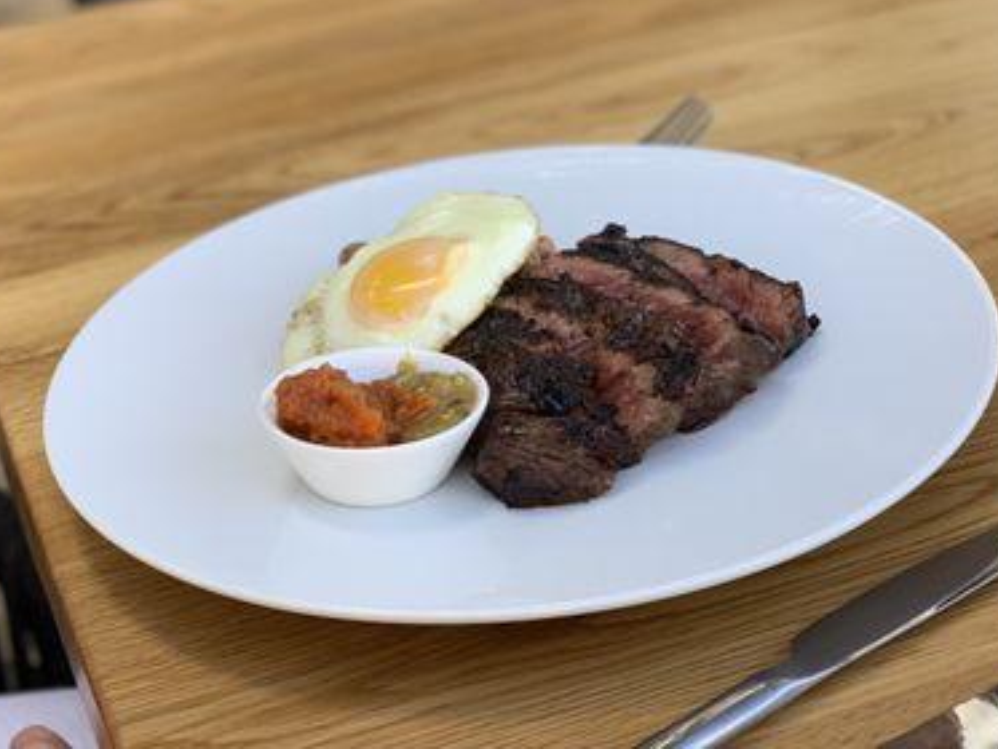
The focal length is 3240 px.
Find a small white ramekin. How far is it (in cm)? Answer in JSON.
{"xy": [378, 461], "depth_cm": 96.7}
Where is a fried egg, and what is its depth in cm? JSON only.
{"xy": [418, 276], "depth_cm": 104.1}
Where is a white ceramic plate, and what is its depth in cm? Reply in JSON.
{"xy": [461, 541], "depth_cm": 96.2}
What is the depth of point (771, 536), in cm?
94.4
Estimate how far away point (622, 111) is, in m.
1.317
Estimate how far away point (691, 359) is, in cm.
99.7
